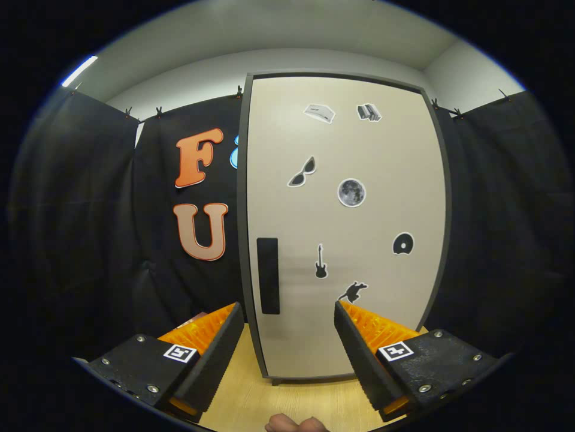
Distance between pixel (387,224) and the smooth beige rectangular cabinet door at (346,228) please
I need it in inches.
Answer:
Straight line: 2.8 inches.
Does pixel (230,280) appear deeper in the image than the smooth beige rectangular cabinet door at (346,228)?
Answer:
yes
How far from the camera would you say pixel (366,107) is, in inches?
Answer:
10.9 inches, roughly.
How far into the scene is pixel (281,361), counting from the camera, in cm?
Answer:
Approximately 32.3 centimetres.
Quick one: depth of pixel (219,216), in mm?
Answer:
856 millimetres.
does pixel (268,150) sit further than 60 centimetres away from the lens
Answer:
no
